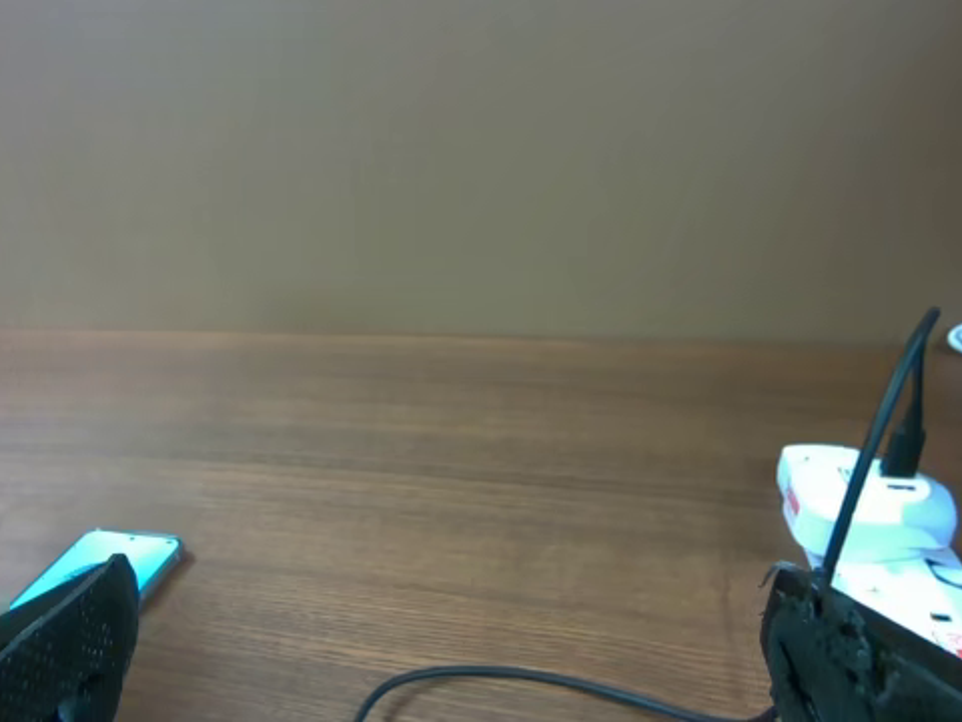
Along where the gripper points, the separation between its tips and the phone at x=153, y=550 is 22 centimeters.
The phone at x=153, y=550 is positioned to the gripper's left.
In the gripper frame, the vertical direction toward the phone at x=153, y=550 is down.
